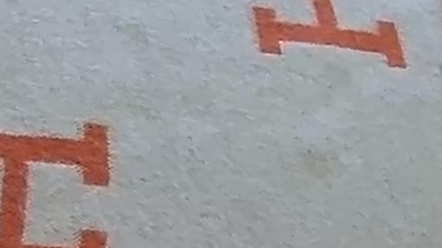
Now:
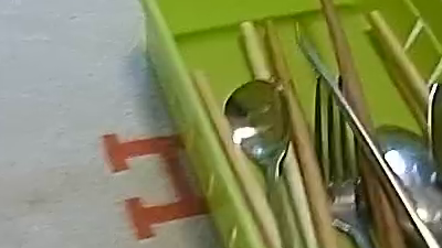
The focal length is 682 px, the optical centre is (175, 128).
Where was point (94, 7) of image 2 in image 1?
out of view
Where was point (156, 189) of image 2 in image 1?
out of view
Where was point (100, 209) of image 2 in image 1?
out of view
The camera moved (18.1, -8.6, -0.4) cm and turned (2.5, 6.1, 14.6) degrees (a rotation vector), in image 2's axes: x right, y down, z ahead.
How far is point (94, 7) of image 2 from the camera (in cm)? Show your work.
In image 1: out of view, so can't triangulate
Depth ≈ 29.3 cm
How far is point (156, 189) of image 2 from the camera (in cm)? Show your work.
In image 1: out of view, so can't triangulate
Depth ≈ 24.7 cm
